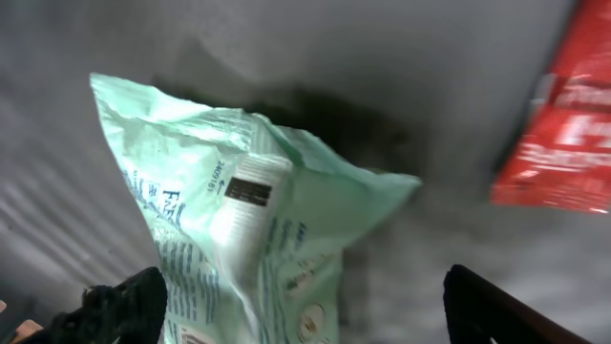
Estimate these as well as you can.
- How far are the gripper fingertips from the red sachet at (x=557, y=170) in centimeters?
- Around 8.0 cm to the red sachet at (x=557, y=170).
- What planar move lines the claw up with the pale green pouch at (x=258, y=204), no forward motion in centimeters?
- Shift it 1.2 cm to the left and 3.0 cm up.
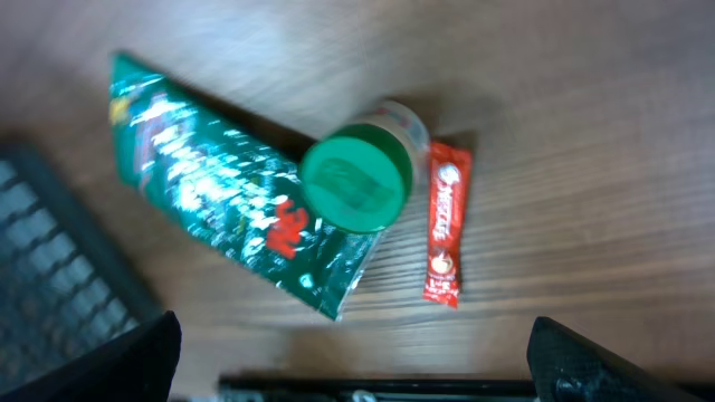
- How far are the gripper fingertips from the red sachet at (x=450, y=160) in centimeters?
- Around 19.4 cm to the red sachet at (x=450, y=160).
